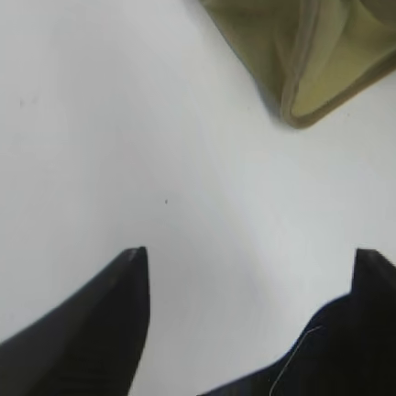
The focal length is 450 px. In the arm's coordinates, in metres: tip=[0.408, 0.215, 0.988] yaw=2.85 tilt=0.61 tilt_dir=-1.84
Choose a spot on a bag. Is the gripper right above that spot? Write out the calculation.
Bag: at (332, 29)
Going straight down, the gripper lands at: (248, 275)
Gap right in the picture ≈ 0.048 m
Gap up in the picture ≈ 0.139 m
Picture right, in the arm's axes = (cos(yaw), sin(yaw)) = (cos(2.85), sin(2.85)) = (-0.958, 0.287)
Picture up, in the arm's axes = (-sin(yaw), cos(yaw)) = (-0.287, -0.958)
Move = gap right × picture right + gap up × picture up = 0.048 × (-0.958, 0.287) + 0.139 × (-0.287, -0.958) = (-0.086, -0.119) m
Target = tip + move = (0.408, 0.215) + (-0.086, -0.119) = (0.322, 0.096) m
Length of the move = √((-0.086)² + (-0.119)²) = 0.147 m
Lined up (within 0.02 m)? 0.147 ≥ 0.02, so no
